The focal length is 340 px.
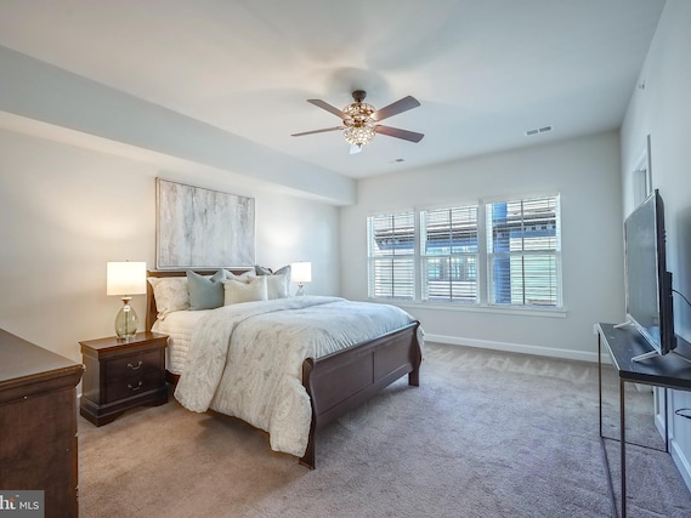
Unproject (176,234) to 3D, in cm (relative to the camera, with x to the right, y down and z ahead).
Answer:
(-193, -28, 387)

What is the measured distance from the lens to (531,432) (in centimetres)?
249

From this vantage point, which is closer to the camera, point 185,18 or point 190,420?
point 185,18

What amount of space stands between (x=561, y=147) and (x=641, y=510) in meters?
4.01

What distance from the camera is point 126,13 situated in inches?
81.0

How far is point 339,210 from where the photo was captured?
6.45 metres

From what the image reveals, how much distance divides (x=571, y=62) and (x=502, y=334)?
3.40 m

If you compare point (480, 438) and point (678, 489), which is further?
point (480, 438)

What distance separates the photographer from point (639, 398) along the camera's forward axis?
3047mm

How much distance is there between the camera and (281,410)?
6.83ft

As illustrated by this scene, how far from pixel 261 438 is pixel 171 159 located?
2.83 m

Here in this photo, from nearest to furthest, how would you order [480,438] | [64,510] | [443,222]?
[64,510]
[480,438]
[443,222]

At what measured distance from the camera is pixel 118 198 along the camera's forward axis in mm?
3421

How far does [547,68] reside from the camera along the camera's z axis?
270 centimetres

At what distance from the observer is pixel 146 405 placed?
9.89ft

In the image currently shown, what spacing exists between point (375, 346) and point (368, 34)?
2.31 metres

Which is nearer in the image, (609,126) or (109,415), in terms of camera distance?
(109,415)

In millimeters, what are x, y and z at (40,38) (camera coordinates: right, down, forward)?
(-2050, -1489, 2283)

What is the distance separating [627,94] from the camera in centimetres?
312

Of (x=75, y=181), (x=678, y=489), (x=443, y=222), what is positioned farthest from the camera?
(x=443, y=222)

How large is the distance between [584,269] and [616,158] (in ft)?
4.53

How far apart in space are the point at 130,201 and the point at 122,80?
3.92ft

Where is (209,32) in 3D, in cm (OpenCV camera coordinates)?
(-90, -150, 223)
